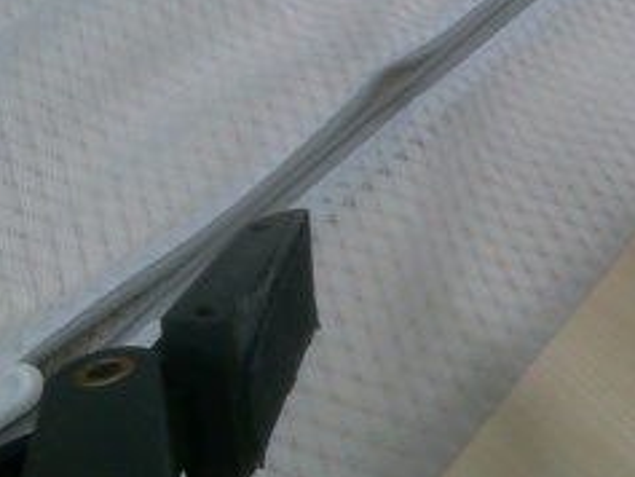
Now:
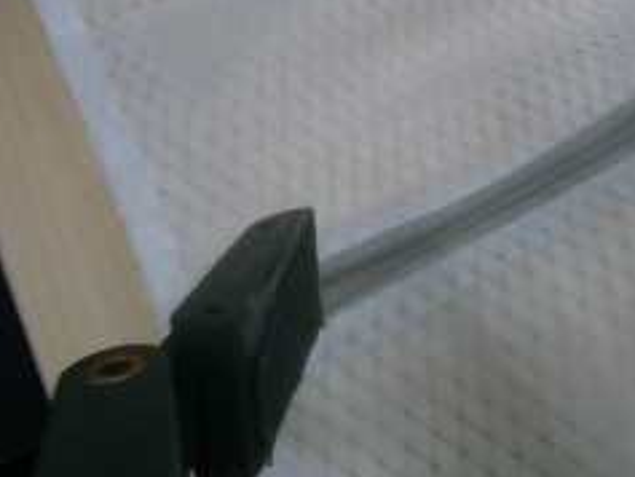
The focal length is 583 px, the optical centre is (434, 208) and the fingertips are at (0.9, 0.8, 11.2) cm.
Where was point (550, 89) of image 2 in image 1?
[279, 104]
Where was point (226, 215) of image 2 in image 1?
out of view
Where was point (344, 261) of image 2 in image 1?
[100, 310]
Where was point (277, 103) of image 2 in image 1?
[4, 178]
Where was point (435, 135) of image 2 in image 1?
[178, 172]
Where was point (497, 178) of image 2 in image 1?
[239, 197]
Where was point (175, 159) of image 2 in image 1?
out of view
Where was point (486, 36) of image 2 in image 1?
[215, 68]
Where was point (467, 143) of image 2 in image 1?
[210, 172]
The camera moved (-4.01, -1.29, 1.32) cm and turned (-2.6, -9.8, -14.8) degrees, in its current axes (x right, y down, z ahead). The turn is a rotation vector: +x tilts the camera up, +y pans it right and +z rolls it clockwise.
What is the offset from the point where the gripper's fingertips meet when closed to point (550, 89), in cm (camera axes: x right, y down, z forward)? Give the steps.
Same point in image 1: (279, 104)
Lens distortion: small
Corrected for the turn = (279, 104) rotated by (2.6, 9.8, 14.8) degrees = (414, 57)
Parallax in x = 414 − 550 = -136 px
Pixels from centre = 414 − 434 = -20 px
Depth = (focal length × move right − pixels from centre × move ahead) ÷ parallax = (583 × (-4.01) − (-20) × 1.32) ÷ (-136) = (-2337.83 − (-26.4)) ÷ (-136) = -2311.43 ÷ (-136) = 17.0 cm
Right of the camera = (x − centre x) × depth ÷ focal length = (550 − 434) × 17.0 ÷ 583 = 3.4 cm
Down from the camera = (y − centre y) × depth ÷ focal length = (89 − 208) × 17.0 ÷ 583 = -3.5 cm
Offset = (right, down, depth) − fingertips = (3.4, -3.5, 17.0) − (0.9, 0.8, 11.2) = (2.5, -4.3, 5.8) cm
Between the fingers? no
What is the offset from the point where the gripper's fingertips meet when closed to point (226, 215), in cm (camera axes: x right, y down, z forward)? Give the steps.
Same point in image 1: out of view, so can't triangulate
Depth ≈ 15.3 cm
Right of the camera = (x − centre x) × depth ÷ focal length = (226 − 434) × 15.3 ÷ 583 = -5.5 cm
Down from the camera = (y − centre y) × depth ÷ focal length = (215 − 208) × 15.3 ÷ 583 = 0.2 cm
Offset = (right, down, depth) − fingertips = (-5.5, 0.2, 15.3) − (0.9, 0.8, 11.2) = (-6.4, -0.6, 4.1) cm
Between the fingers? no
